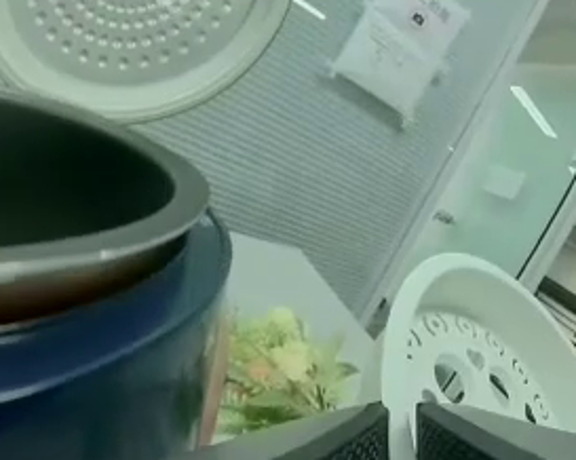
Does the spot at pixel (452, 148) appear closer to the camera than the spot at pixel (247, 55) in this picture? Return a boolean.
false

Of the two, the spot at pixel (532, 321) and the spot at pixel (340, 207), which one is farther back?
the spot at pixel (340, 207)

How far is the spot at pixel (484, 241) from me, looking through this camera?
168.9 centimeters

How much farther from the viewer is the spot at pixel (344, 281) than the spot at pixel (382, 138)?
20.3 centimeters

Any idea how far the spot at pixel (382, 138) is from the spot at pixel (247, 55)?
86.6 centimeters

